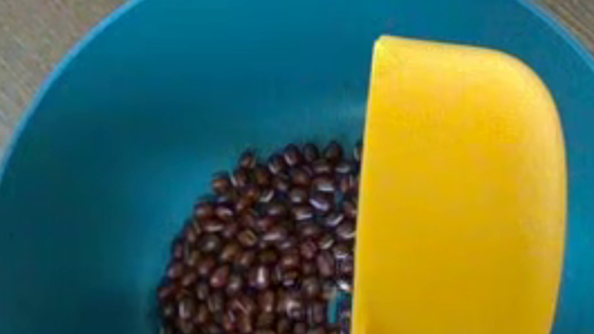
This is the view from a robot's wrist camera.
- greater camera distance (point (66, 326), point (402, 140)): point (66, 326)
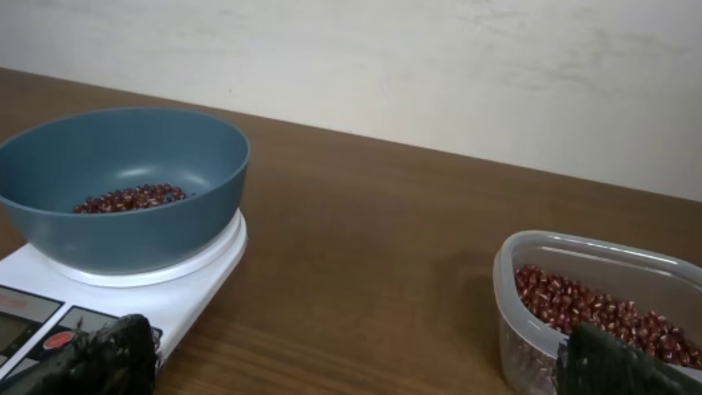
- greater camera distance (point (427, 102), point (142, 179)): point (427, 102)
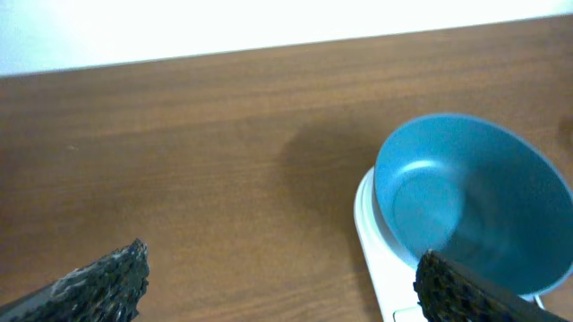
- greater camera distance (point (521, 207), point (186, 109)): point (186, 109)
